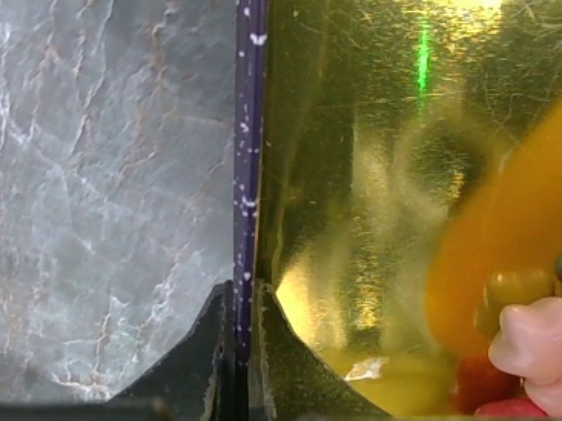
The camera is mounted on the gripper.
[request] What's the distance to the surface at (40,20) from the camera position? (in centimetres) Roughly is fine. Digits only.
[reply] 16
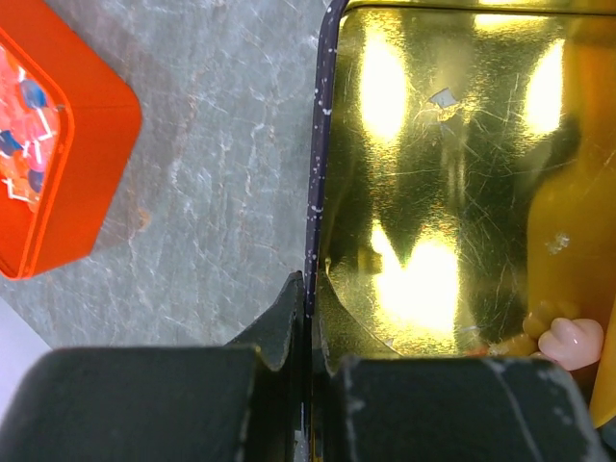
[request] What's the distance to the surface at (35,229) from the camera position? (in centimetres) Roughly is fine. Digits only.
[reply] 27
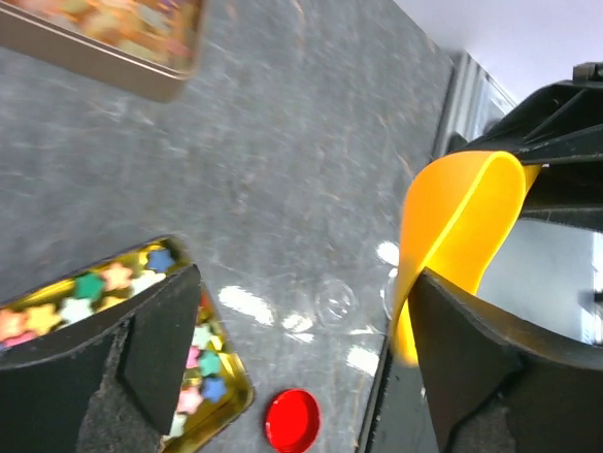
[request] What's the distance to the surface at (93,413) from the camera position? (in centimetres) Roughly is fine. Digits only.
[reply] 8
